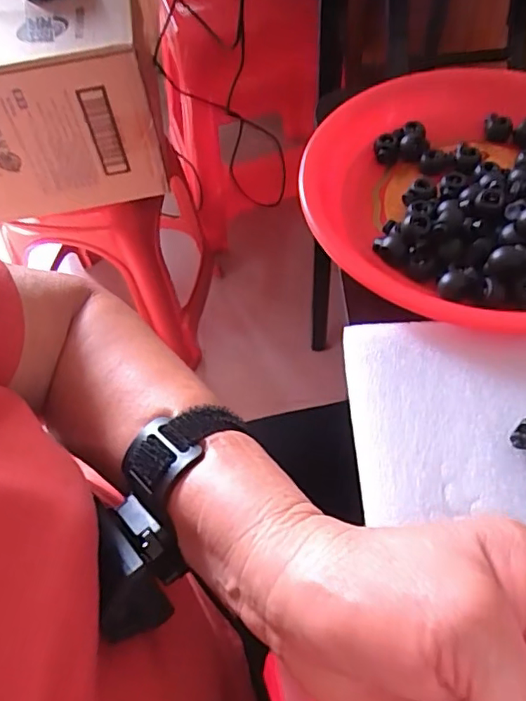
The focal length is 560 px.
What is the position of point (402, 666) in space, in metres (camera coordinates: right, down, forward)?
(0.040, 0.092, 0.164)

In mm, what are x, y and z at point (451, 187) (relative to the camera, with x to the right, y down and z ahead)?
(121, -105, 363)

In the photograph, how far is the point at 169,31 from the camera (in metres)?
1.042

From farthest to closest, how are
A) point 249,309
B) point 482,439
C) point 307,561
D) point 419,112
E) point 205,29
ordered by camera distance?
1. point 249,309
2. point 205,29
3. point 419,112
4. point 482,439
5. point 307,561

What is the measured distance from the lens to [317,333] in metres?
1.182

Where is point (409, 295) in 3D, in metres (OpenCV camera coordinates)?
(0.080, -0.030, 0.306)

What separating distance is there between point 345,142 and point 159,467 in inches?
11.33

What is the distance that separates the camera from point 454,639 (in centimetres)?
15.9

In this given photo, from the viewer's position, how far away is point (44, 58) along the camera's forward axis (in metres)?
0.642

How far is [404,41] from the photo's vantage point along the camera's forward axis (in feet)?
2.367

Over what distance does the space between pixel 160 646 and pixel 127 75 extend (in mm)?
632

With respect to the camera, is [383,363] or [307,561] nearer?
[307,561]

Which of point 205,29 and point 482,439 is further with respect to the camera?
point 205,29

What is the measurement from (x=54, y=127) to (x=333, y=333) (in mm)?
669

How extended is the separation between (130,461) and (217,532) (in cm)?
5.8

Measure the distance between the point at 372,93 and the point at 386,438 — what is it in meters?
0.263

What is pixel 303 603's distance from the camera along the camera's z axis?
18.4 cm

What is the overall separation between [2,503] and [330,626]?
0.401 ft

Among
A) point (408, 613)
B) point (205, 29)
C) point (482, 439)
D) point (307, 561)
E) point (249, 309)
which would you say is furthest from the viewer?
point (249, 309)

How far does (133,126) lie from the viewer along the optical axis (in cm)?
72.6

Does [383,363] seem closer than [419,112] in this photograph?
Yes

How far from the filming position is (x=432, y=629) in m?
0.161

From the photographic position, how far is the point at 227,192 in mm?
1219
